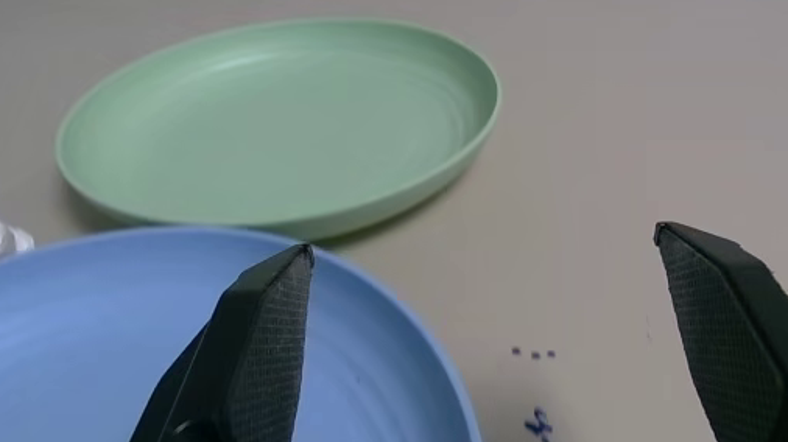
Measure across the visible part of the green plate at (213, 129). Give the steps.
Actual span ≈ 18.1 cm
Opposite edges: (59, 129), (489, 129)
Span in pixels = 489 - 59 = 430 px
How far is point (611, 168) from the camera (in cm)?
27.2
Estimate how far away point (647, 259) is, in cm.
22.5
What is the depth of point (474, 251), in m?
0.229
